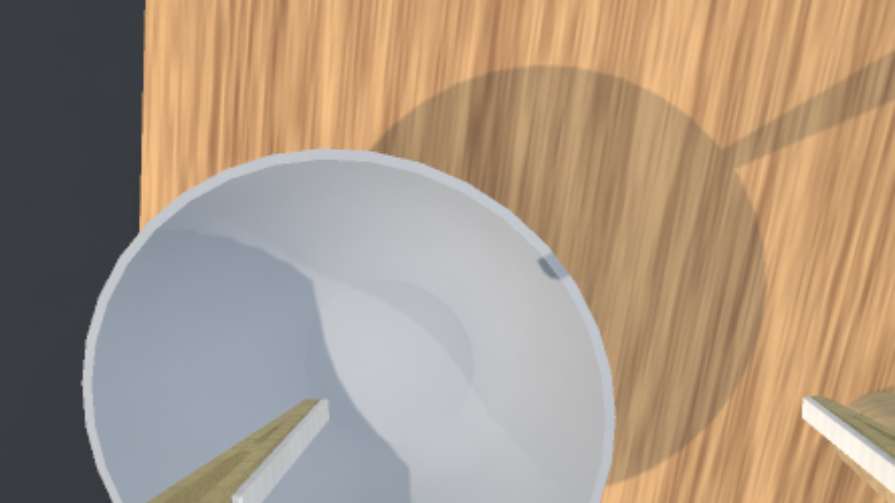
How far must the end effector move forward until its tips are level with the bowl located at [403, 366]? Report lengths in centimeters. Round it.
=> I'd say 8 centimeters.
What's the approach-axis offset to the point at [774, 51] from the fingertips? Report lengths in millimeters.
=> Something like 81 millimeters.
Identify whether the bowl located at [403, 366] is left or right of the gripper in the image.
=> Hmm, left.
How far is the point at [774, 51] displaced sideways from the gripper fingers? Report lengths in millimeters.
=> Should be 83 millimeters right.
